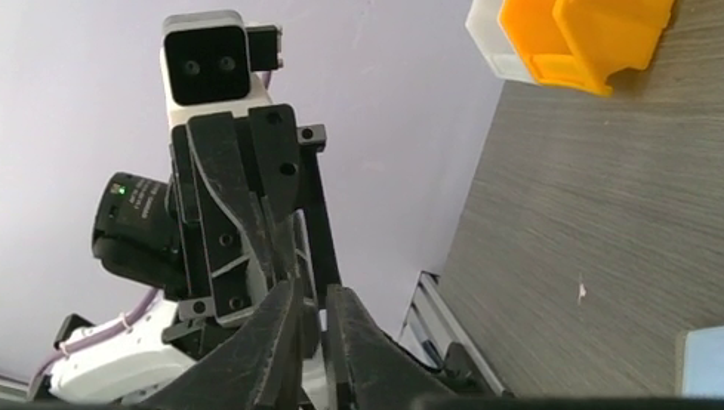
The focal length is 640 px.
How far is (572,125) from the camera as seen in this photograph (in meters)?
0.539

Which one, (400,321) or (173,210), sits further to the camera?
(400,321)

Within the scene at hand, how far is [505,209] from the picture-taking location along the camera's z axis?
63.2 centimetres

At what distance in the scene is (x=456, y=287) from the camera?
0.706 meters

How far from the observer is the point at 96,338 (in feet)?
1.693

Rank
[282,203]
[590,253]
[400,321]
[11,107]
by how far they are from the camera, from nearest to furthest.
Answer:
[282,203] < [590,253] < [11,107] < [400,321]

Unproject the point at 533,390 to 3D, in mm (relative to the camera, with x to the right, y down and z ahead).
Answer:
(125, 136, 472)

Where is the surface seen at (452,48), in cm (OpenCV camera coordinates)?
(10.7, -18.8, 78.3)

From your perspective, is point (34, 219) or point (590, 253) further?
point (34, 219)

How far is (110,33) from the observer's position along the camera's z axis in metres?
0.737

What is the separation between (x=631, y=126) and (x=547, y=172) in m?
0.117

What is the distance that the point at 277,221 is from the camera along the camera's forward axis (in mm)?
255

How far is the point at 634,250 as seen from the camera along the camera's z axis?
40.0 centimetres

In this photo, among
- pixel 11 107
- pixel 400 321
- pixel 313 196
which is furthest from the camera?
pixel 400 321

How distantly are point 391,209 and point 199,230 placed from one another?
20.75 inches

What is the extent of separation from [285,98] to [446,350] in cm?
35.0

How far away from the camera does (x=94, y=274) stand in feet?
2.570

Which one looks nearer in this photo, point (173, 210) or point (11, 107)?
point (173, 210)

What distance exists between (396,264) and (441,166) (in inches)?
5.51

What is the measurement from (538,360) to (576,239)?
0.094 meters

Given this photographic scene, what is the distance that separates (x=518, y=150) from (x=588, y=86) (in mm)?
192

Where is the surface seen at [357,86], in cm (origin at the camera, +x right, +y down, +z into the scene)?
(-0.7, -14.3, 78.2)

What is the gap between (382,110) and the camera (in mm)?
791
